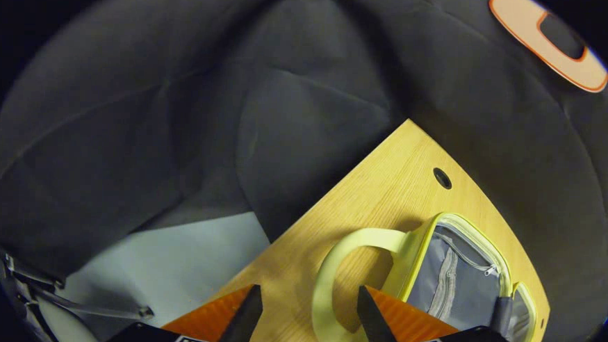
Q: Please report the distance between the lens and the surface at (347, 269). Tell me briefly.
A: Roughly 20.3 cm.
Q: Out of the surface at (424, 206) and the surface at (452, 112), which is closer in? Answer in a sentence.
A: That would be the surface at (424, 206).
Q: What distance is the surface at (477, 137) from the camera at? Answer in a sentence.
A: I'd say 35.8 cm.
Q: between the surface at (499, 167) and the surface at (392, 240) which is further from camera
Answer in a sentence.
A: The surface at (499, 167) is further.
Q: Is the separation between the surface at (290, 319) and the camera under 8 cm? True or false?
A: False
